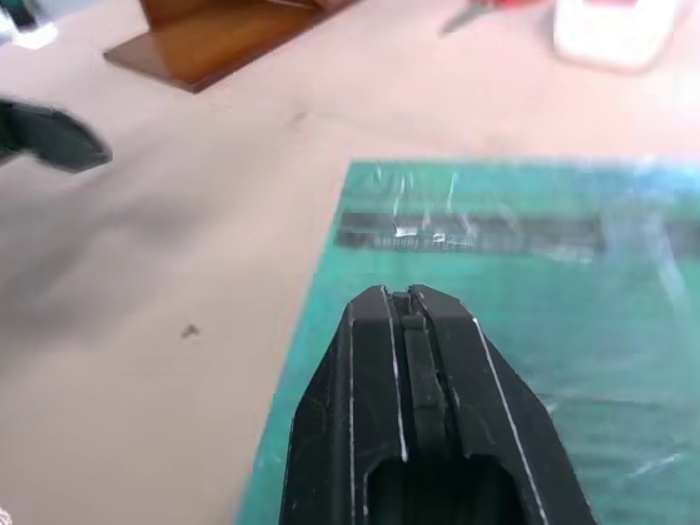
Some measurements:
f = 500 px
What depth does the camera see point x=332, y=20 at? 49.4 centimetres
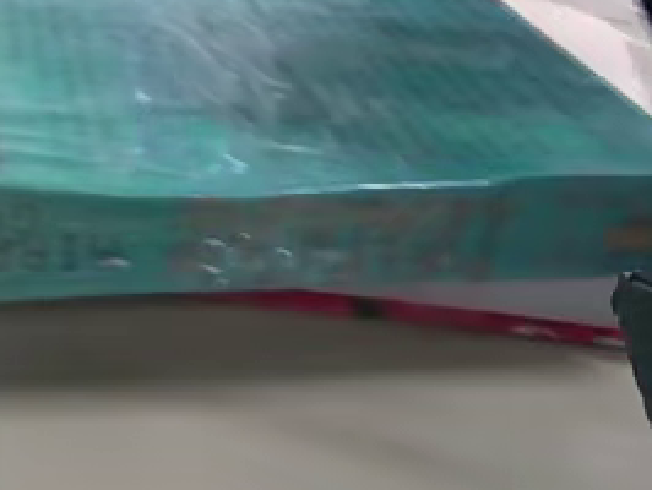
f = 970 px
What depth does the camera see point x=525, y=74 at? 30.1 centimetres
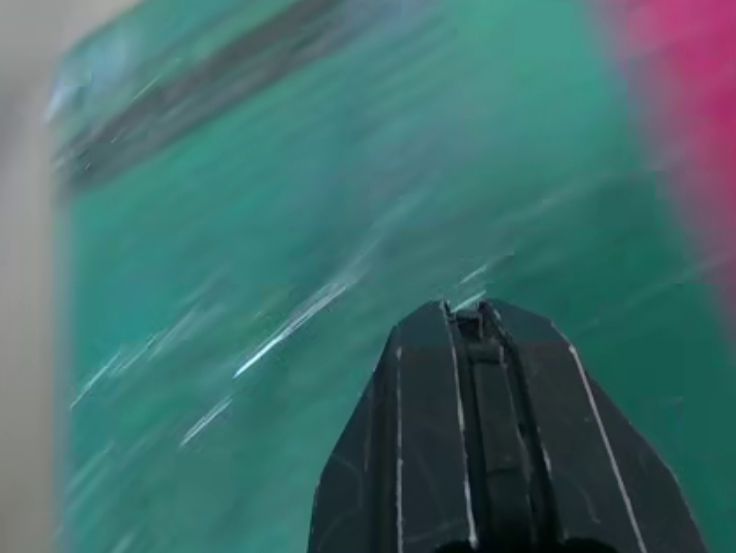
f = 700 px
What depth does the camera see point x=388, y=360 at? 8.0 centimetres
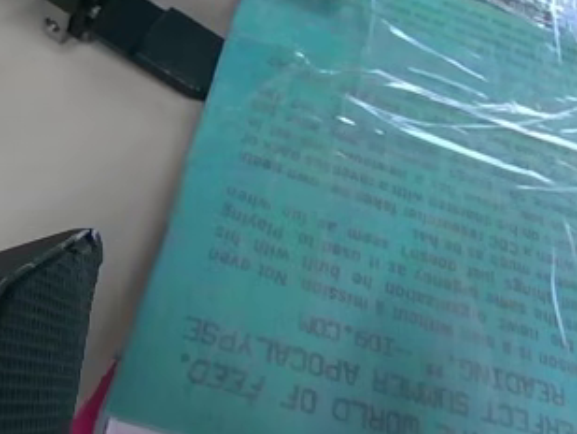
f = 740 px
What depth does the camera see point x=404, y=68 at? 23.9 centimetres
